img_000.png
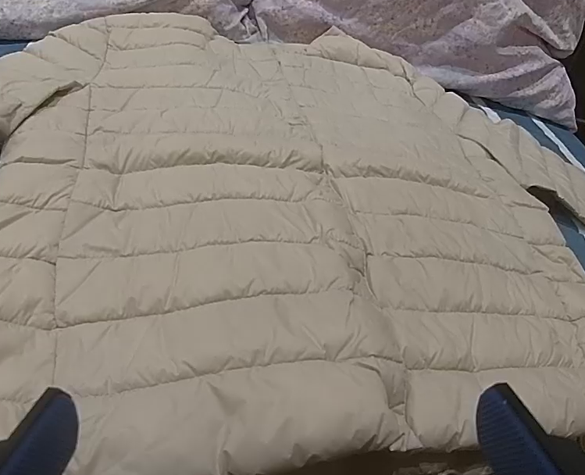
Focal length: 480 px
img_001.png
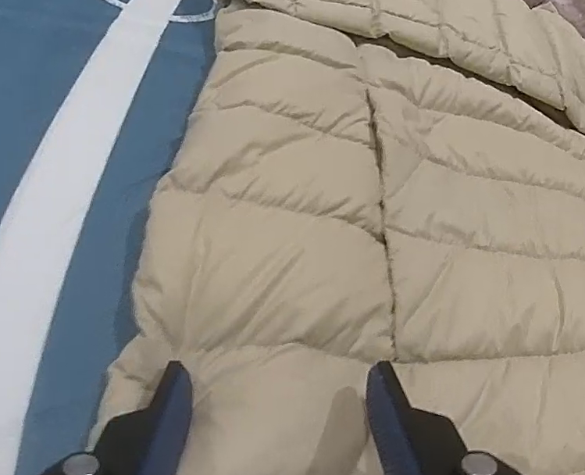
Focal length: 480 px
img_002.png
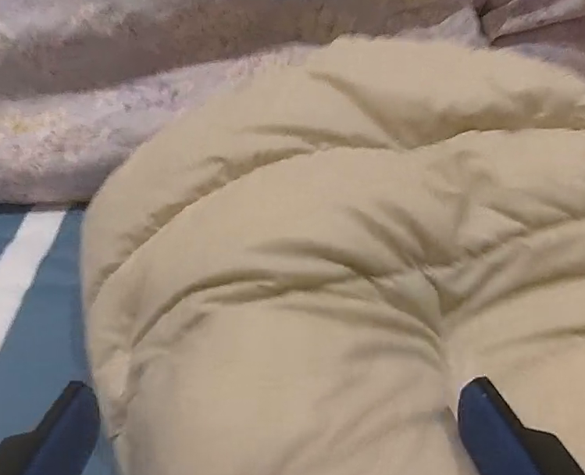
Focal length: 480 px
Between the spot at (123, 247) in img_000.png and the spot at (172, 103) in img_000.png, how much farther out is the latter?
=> About 13.5cm.
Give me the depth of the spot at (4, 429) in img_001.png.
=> Depth: 10.3cm.
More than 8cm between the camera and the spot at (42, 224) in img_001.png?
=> Yes.
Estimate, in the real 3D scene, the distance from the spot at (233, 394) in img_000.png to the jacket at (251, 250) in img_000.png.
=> Around 10.0cm, point to point.
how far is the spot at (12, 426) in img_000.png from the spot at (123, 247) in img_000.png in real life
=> The distance is about 12.9cm.
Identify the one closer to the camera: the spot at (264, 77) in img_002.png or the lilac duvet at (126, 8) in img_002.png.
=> Looks like the spot at (264, 77) in img_002.png.
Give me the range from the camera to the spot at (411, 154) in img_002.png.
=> Close to 14.9cm.
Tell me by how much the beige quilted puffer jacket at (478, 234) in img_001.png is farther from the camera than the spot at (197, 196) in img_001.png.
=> Roughly 3.3cm farther from the camera.
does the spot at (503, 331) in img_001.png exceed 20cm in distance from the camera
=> No.
